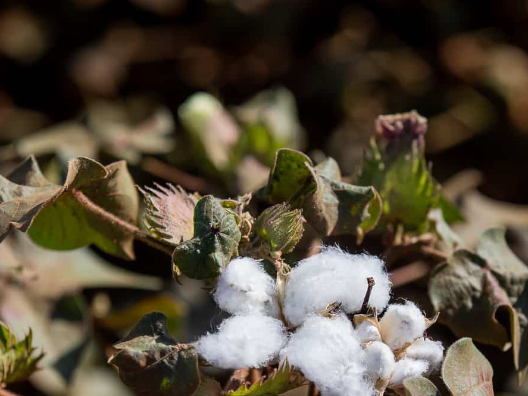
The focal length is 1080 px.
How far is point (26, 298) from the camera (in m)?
0.57
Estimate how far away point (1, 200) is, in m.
0.41
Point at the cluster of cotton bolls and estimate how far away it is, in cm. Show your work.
Pixel: (321, 327)
Edge pixels: (216, 302), (443, 350)
Apparent size = sqrt((443 - 216)**2 + (350 - 302)**2) = 232 px
Actual size ~ 8.4 cm
Distance = focal length * actual size / apparent size = 1080 * 8.4 / 232 = 39.1 cm
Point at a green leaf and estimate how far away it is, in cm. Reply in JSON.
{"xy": [36, 209], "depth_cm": 40.8}
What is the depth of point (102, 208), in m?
0.44
